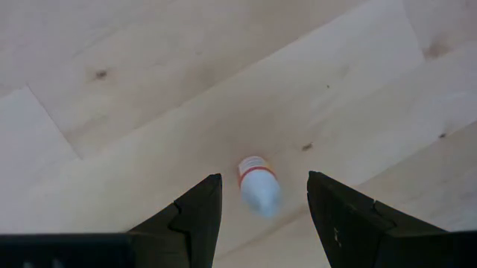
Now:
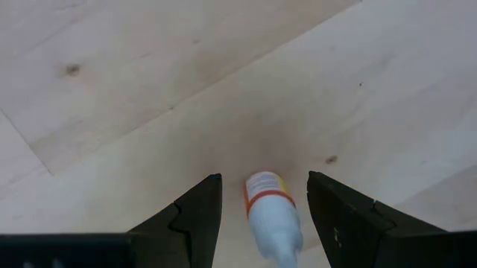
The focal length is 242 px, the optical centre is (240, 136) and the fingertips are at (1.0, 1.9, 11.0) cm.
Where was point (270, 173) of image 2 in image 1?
[258, 157]
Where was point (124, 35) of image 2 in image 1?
[141, 48]
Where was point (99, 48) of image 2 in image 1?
[122, 58]
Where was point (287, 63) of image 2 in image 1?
[270, 71]
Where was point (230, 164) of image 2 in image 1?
[225, 151]
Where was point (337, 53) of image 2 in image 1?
[308, 63]
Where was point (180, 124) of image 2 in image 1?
[185, 119]
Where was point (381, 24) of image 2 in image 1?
[340, 41]
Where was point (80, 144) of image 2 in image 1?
[104, 135]
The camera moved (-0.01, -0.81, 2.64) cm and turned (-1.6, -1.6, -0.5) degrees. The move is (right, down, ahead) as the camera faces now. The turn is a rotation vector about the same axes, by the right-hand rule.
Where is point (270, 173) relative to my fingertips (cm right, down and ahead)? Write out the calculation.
Match in image 1: (258, 157)
Lens distortion: small
Corrected for the turn = (258, 157) rotated by (1.6, 1.6, 0.5) degrees = (265, 150)
Disparity in y = 150 − 173 = -23 px
Pixels from centre = 150 − 136 = 14 px
Depth = (focal length × move down − pixels from centre × move ahead) / disparity = (242 × (-0.81) − 14 × 2.64) / (-23) = (-196.02 − 36.96) / (-23) = -232.98 / (-23) = 10.1 cm
Right of the camera = (x − centre x) × depth / focal length = (270 − 240) × 10.1 / 242 = 1.3 cm
Down from the camera = (y − centre y) × depth / focal length = (173 − 136) × 10.1 / 242 = 1.5 cm
Offset = (right, down, depth) − fingertips = (1.3, 1.5, 10.1) − (1.0, 1.9, 11.0) = (0.3, -0.4, -0.9) cm
Would the fingertips close on that exact spot? yes
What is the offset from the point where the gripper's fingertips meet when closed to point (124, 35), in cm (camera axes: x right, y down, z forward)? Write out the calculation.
Match in image 1: (141, 48)
Lens distortion: small
Corrected for the turn = (141, 48) rotated by (1.6, 1.6, 0.5) degrees = (149, 40)
Disparity in x = 149 − 124 = 25 px
Pixels from centre = 149 − 240 = -91 px
Depth = (focal length × move right − pixels from centre × move ahead) / disparity = (242 × (-0.01) − (-91) × 2.64) / 25 = (-2.42 − (-240.24)) / 25 = 237.82 / 25 = 9.5 cm
Right of the camera = (x − centre x) × depth / focal length = (124 − 240) × 9.5 / 242 = -4.6 cm
Down from the camera = (y − centre y) × depth / focal length = (35 − 136) × 9.5 / 242 = -4.0 cm
Offset = (right, down, depth) − fingertips = (-4.6, -4.0, 9.5) − (1.0, 1.9, 11.0) = (-5.6, -5.9, -1.5) cm
Would the fingertips close on that exact spot? no
